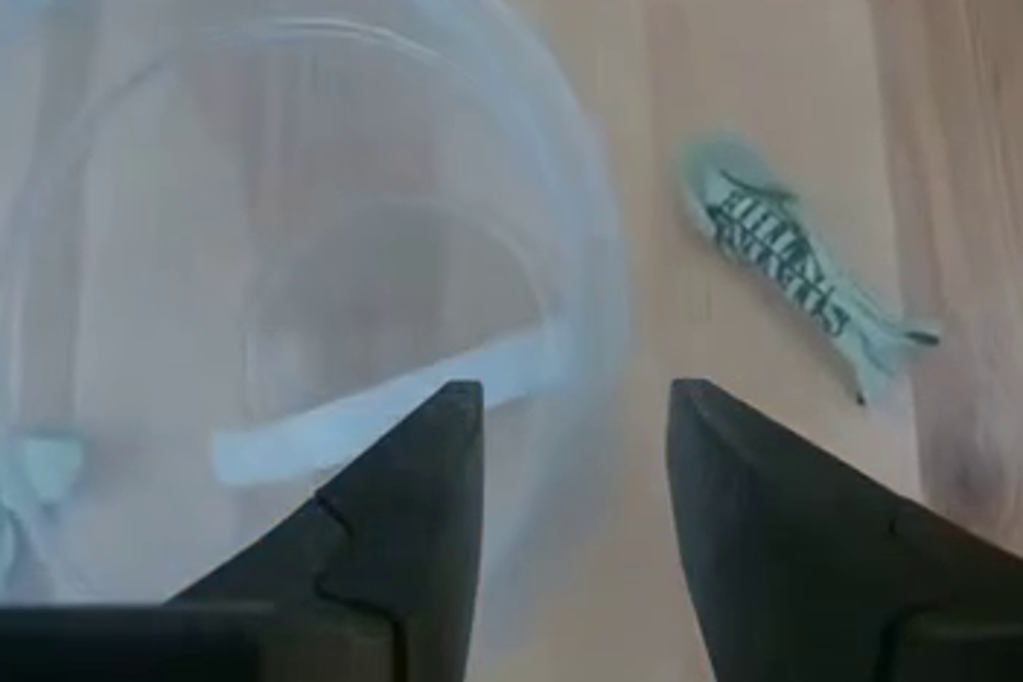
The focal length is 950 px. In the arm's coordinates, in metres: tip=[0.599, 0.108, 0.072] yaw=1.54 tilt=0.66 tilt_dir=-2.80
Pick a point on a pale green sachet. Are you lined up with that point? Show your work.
Pale green sachet: pixel (747, 208)
Spot straight below the gripper: (651, 448)
Error right in the picture ≈ 0.020 m
Error up in the picture ≈ 0.043 m
Picture right, in the arm's axes = (cos(yaw), sin(yaw)) = (cos(1.54), sin(1.54)) = (0.031, 1.000)
Picture up, in the arm's axes = (-sin(yaw), cos(yaw)) = (-1.000, 0.031)
Move = error right · picture right + error up · picture up = 0.020 · (0.031, 1.000) + 0.043 · (-1.000, 0.031) = (-0.042, 0.021) m
New position = tip + move = (0.599, 0.108) + (-0.042, 0.021) = (0.557, 0.129) m
Distance to move = √((-0.042)² + 0.021²) = 0.047 m
Lined up (within 0.02 m)? 0.047 ≥ 0.02, so no
